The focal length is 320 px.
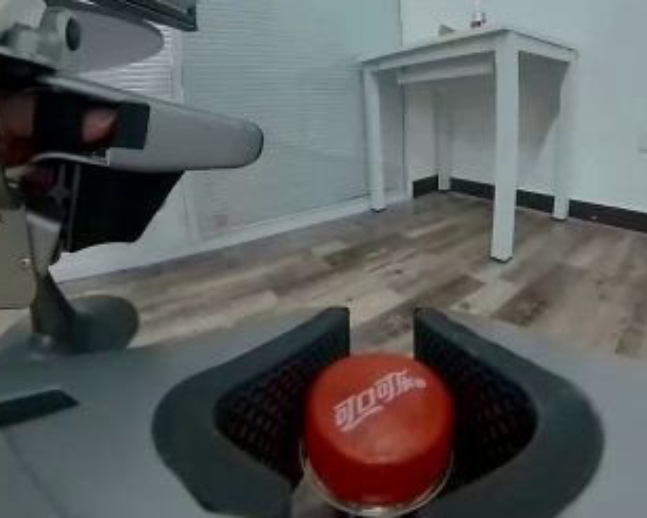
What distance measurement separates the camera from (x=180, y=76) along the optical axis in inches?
39.80

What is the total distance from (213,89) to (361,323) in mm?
970

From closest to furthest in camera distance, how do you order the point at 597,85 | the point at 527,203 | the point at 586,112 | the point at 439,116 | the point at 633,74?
1. the point at 633,74
2. the point at 597,85
3. the point at 586,112
4. the point at 527,203
5. the point at 439,116

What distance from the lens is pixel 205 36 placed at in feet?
3.217

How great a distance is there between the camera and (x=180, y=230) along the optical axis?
1.227m

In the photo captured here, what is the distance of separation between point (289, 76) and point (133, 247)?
2.971ft

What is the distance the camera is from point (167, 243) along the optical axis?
1221 mm

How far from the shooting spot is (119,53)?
658mm

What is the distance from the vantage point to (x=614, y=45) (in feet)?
2.267

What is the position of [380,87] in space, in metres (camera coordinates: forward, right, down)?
(1.363, 0.261, -0.817)

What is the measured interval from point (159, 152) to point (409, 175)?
1662mm

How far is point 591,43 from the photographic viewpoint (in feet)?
2.494

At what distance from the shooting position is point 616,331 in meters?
0.580

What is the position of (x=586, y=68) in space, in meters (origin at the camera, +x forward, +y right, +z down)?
(0.825, 1.030, -0.679)

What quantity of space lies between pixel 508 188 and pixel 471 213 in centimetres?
54.3

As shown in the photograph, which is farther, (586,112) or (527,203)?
(527,203)

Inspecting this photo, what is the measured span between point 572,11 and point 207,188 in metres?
1.651

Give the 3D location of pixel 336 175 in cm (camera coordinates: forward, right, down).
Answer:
(146.3, 5.3, -38.3)

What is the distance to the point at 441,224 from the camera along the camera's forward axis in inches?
51.83

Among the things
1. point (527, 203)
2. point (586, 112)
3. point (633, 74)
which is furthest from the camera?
point (527, 203)

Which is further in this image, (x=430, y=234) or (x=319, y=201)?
(x=319, y=201)

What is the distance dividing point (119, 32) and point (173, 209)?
2.490ft

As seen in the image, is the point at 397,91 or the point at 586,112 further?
the point at 397,91
